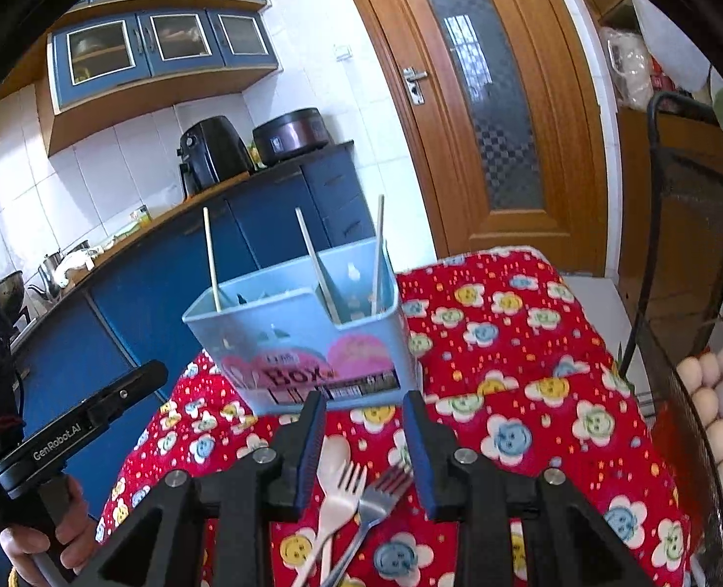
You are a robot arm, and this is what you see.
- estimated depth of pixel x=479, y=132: 1078mm.
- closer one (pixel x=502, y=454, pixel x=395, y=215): Pixel x=502, y=454.
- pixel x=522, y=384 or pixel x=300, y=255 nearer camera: Pixel x=522, y=384.
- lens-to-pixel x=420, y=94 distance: 1072mm.
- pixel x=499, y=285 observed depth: 359mm.
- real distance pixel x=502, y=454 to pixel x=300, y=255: 964mm.
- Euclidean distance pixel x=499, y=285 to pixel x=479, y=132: 1037mm.
